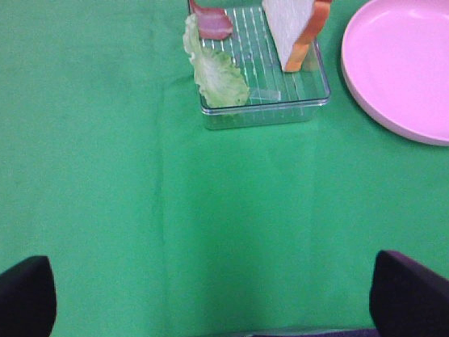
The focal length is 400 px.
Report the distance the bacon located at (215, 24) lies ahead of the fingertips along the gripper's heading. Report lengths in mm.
419 mm
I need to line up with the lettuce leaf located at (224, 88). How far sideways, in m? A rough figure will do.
0.02 m to the right
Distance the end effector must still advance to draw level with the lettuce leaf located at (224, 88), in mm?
346 mm
